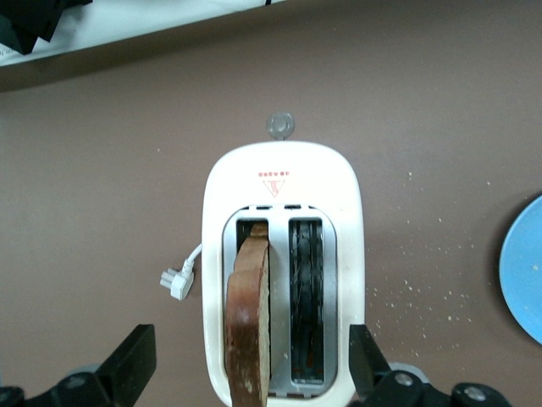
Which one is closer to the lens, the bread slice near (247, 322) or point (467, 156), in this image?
The bread slice near (247, 322).
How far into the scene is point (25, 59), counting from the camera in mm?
459 mm.
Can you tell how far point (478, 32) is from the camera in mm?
379 mm.
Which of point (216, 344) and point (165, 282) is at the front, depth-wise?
Point (216, 344).
